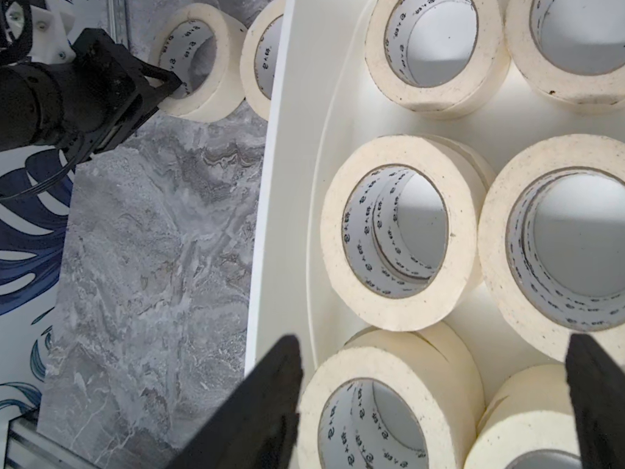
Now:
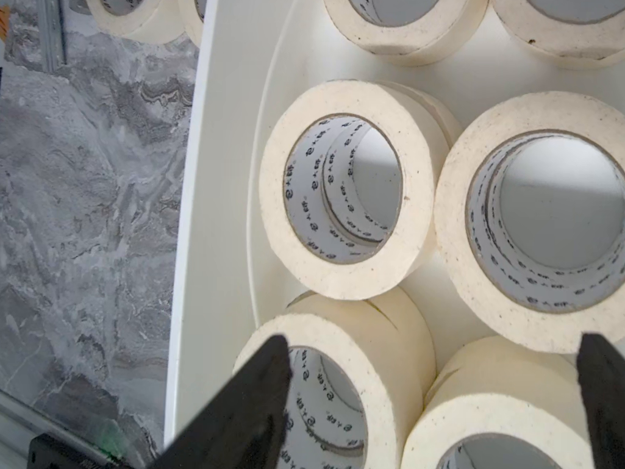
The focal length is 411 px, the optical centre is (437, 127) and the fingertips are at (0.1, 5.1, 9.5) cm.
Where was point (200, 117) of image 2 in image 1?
[270, 173]
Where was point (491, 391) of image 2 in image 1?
[541, 409]
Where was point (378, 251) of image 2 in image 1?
[429, 285]
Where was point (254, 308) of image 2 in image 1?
[313, 350]
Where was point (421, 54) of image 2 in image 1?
[455, 109]
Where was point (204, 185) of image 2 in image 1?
[273, 233]
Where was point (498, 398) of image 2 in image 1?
[548, 415]
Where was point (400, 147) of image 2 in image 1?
[444, 190]
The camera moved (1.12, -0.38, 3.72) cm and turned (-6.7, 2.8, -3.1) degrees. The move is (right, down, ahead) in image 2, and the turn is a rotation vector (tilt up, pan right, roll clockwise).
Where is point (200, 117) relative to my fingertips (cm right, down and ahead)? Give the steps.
Match in image 1: (270, 173)
Lens distortion: small
Corrected for the turn = (270, 173) rotated by (6.7, -2.8, 3.1) degrees = (246, 115)
Shift in x = 246 − 200 = 46 px
Pixels from centre = 246 − 437 = -191 px
Depth = (focal length × move right − pixels from centre × move ahead) / shift = (411 × 1.12 − (-191) × 3.72) / 46 = (460.32 − (-710.52)) / 46 = 1170.84 / 46 = 25.5 cm
Right of the camera = (x − centre x) × depth / focal length = (200 − 437) × 25.5 / 411 = -14.7 cm
Down from the camera = (y − centre y) × depth / focal length = (117 − 127) × 25.5 / 411 = -0.6 cm
From the fingertips = (right, down, depth) − fingertips = (-14.7, -0.6, 25.5) − (0.1, 5.1, 9.5) = (-14.8, -5.7, 16.0) cm
Would the fingertips close on that exact spot? no
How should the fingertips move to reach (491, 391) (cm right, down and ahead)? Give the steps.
Match in image 1: (541, 409)
Lens distortion: small
Corrected for the turn = (541, 409) rotated by (6.7, -2.8, 3.1) degrees = (501, 345)
Shift in y = 345 − 391 = -46 px
Pixels from centre = 345 − 127 = 218 px
Depth = (focal length × move down − pixels from centre × move ahead) / shift = (411 × (-0.38) − 218 × 3.72) / (-46) = (-156.18 − 810.96) / (-46) = -967.14 / (-46) = 21.0 cm
Right of the camera ≈ 2.8 cm
Down from the camera ≈ 12.6 cm
From the fingertips = (right, down, depth) − fingertips = (2.8, 12.6, 21.0) − (0.1, 5.1, 9.5) = (2.7, 7.5, 11.5) cm
Would the fingertips close on that exact spot? no
